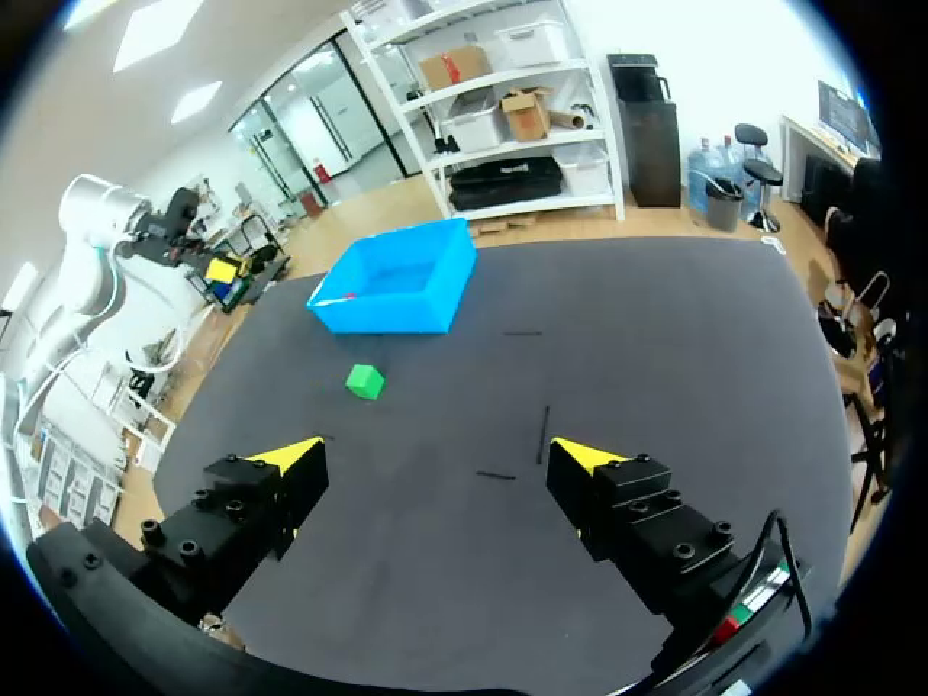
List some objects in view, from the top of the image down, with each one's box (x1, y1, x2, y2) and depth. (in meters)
cardboard box: [500, 87, 551, 142]; 1.176 m
clear plastic storage box: [442, 88, 508, 152]; 1.318 m
black cabinet: [619, 100, 682, 207]; 1.115 m
white metal shelf: [428, 126, 605, 171]; 1.262 m
clear plastic storage box: [552, 142, 610, 196]; 1.387 m
black bag: [450, 157, 563, 210]; 1.680 m
white metal shelf: [452, 191, 616, 220]; 1.581 m
blue plastic bin: [307, 219, 477, 334]; 0.503 m
black bag: [251, 244, 278, 276]; 3.278 m
green cube: [345, 364, 386, 400]; 0.350 m

